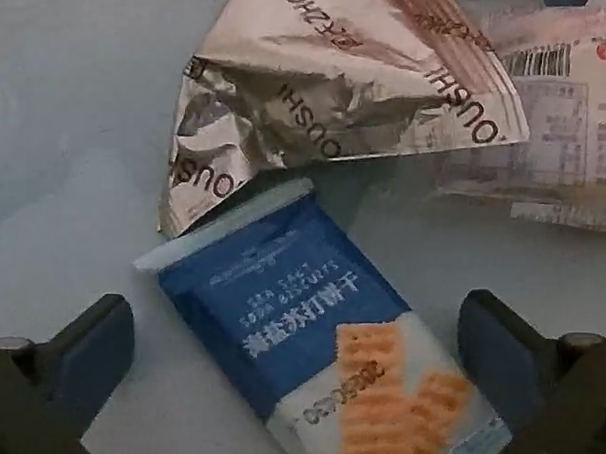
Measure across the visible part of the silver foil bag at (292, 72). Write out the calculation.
Actual span ~ 8.0 cm
Endpoints: (179, 103), (474, 24)
Span in the image = sqrt((474 - 179)**2 + (103 - 24)**2) = 305 px
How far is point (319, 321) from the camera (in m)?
0.150
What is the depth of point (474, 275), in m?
0.171
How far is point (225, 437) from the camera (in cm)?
14.8
